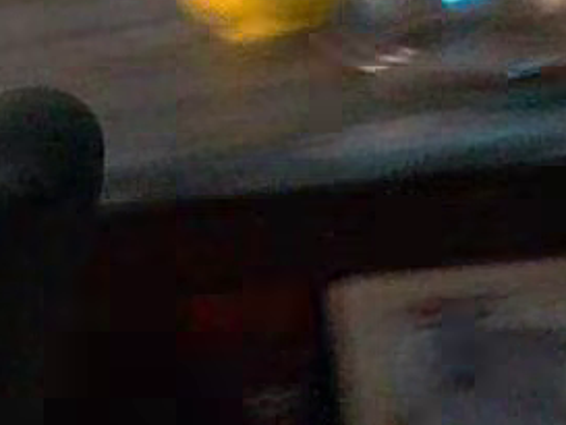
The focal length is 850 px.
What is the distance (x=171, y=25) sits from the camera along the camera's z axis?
1.648 feet

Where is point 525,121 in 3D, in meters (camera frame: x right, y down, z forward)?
(0.102, -0.038, 0.350)

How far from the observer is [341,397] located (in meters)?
1.048

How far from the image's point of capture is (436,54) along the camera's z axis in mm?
417

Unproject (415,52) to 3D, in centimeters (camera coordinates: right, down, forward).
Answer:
(6.6, -8.0, 41.5)

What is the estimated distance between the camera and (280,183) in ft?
1.169

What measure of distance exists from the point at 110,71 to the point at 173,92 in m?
0.053

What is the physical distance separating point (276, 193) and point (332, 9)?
13.8 cm

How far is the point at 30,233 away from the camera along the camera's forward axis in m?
0.079

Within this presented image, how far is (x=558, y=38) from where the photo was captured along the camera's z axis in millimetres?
389

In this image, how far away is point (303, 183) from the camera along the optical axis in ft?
1.165

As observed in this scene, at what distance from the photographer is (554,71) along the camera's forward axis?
35.3 cm

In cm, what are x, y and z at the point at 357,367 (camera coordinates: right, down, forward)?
(8.6, 17.4, 99.4)

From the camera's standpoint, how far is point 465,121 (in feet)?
1.166
